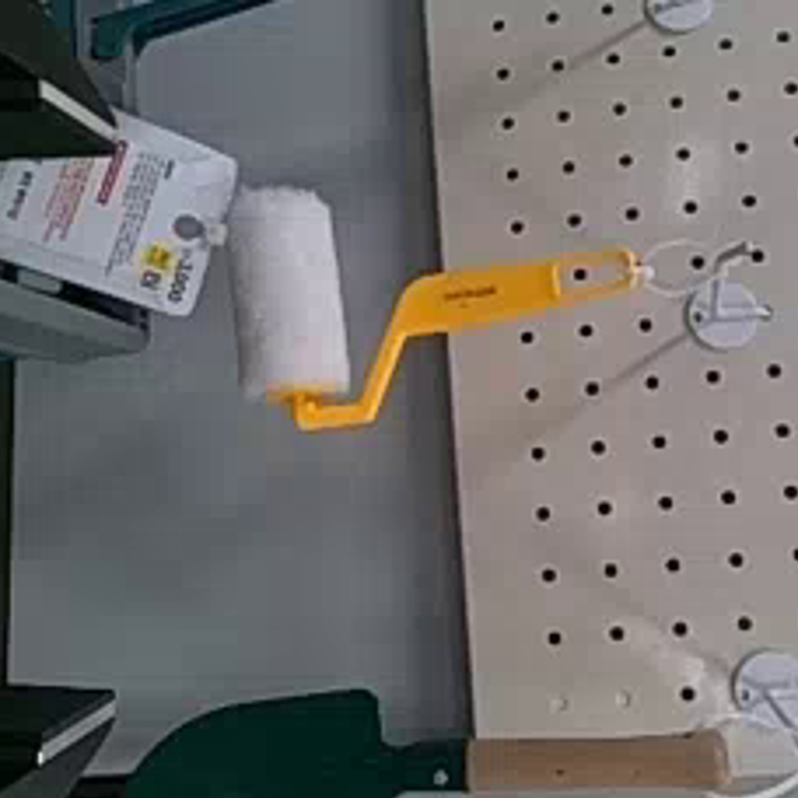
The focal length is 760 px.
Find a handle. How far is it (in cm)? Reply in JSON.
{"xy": [670, 761], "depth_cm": 25.8}
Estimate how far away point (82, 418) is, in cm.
42.8
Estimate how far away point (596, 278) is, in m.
0.378
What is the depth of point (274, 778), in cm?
27.8
